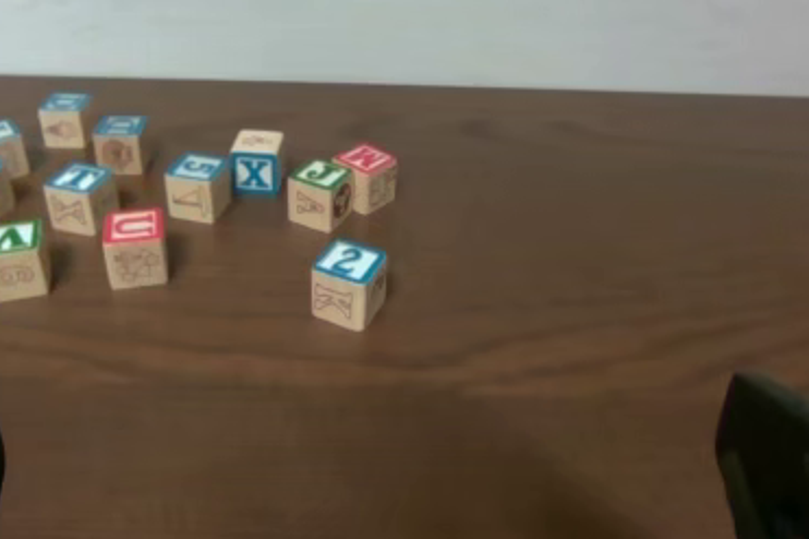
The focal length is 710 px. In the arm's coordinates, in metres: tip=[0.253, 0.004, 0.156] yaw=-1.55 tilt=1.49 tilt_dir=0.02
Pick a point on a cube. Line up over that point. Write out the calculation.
Cube: at (354, 267)
Spot straight below the gripper: below the image
Offset right in the image ≈ 0.005 m
Offset up in the image ≈ 0.219 m
Image right, in the arm's axes = (cos(yaw), sin(yaw)) = (cos(-1.55), sin(-1.55)) = (0.021, -1.000)
Image up, in the arm's axes = (-sin(yaw), cos(yaw)) = (1.000, 0.021)
Move = offset right × image right + offset up × image up = 0.005 × (0.021, -1.000) + 0.219 × (1.000, 0.021) = (0.219, 0.000) m
Target = tip + move = (0.253, 0.004) + (0.219, 0.000) = (0.472, 0.004) m
Distance to move = √(0.219² + 0.000²) = 0.219 m
Lined up already (within 0.02 m)? 0.219 ≥ 0.02, so no
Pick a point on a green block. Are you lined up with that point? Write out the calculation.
Green block: at (5, 238)
Spot straight below the gripper: below the image
Offset right in the image ≈ -0.174 m
Offset up in the image ≈ 0.237 m
Image right, in the arm's axes = (cos(yaw), sin(yaw)) = (cos(-1.55), sin(-1.55)) = (0.021, -1.000)
Image up, in the arm's axes = (-sin(yaw), cos(yaw)) = (1.000, 0.021)
Move = offset right × image right + offset up × image up = -0.174 × (0.021, -1.000) + 0.237 × (1.000, 0.021) = (0.233, 0.179) m
Target = tip + move = (0.253, 0.004) + (0.233, 0.179) = (0.486, 0.183) m
Distance to move = √(0.233² + 0.179²) = 0.294 m
Lined up (within 0.02 m)? 0.294 ≥ 0.02, so no
